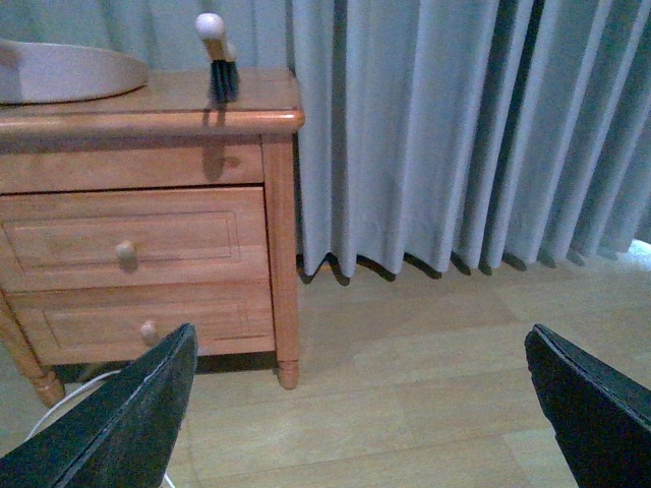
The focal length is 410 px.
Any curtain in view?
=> yes
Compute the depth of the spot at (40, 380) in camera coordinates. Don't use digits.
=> sixty-five centimetres
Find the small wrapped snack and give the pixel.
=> no small wrapped snack visible
